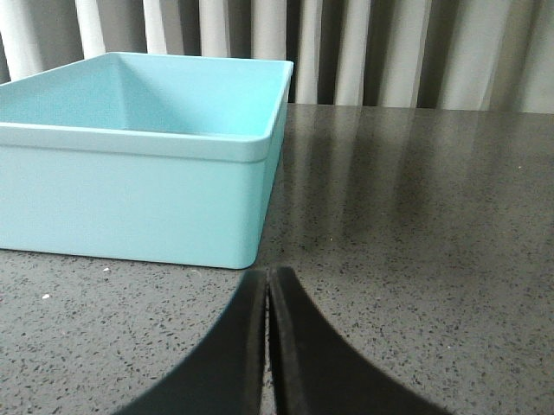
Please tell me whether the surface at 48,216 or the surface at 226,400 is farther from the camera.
the surface at 48,216
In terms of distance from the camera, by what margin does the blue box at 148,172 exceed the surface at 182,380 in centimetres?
approx. 20.4 centimetres
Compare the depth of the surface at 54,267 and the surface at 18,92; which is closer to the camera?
the surface at 54,267
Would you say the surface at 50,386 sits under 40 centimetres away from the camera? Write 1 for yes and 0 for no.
1
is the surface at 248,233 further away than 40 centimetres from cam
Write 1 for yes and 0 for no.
0
